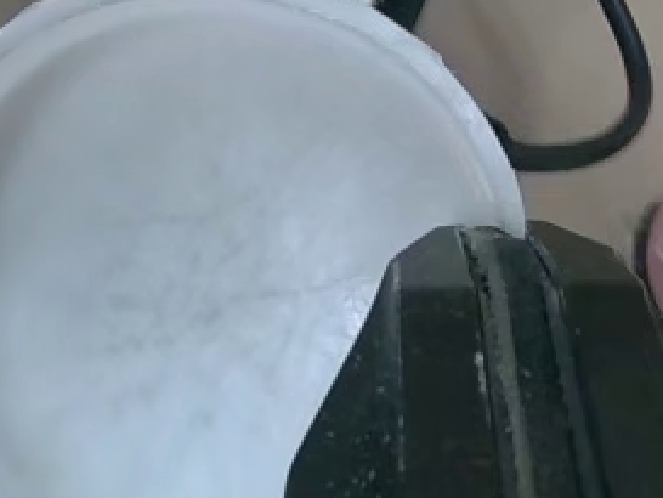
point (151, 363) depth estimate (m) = 0.118
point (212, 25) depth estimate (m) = 0.104
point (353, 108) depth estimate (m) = 0.108
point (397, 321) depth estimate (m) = 0.072
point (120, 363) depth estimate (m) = 0.117
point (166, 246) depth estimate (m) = 0.118
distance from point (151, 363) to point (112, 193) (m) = 0.021
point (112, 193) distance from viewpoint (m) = 0.115
